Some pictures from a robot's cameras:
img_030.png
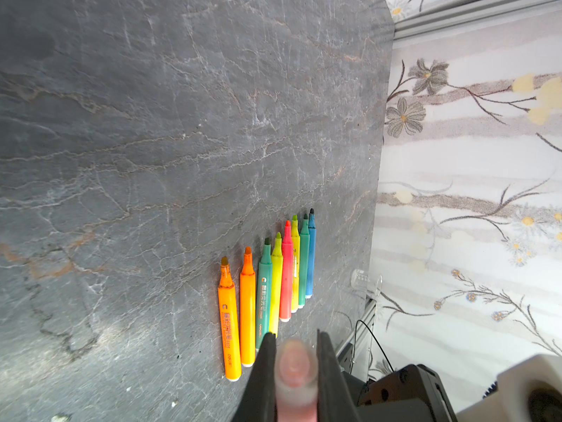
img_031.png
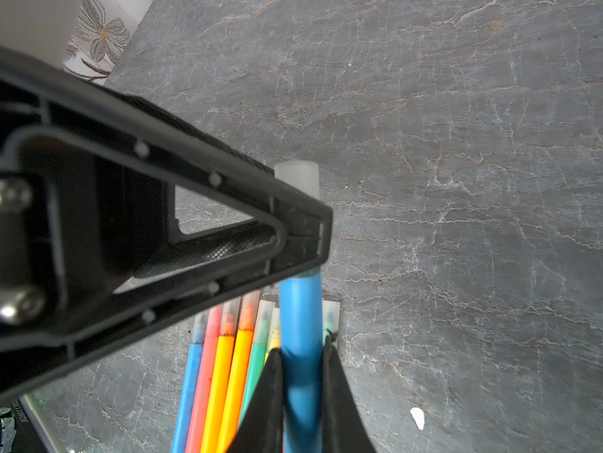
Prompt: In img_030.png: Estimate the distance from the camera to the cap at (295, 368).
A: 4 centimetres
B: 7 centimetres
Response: B

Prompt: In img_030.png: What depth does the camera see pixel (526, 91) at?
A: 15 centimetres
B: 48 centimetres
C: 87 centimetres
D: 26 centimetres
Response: B

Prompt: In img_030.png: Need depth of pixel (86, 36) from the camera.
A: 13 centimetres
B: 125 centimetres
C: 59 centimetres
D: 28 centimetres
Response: A

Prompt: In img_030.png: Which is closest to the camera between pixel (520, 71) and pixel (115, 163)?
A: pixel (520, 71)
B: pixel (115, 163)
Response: B

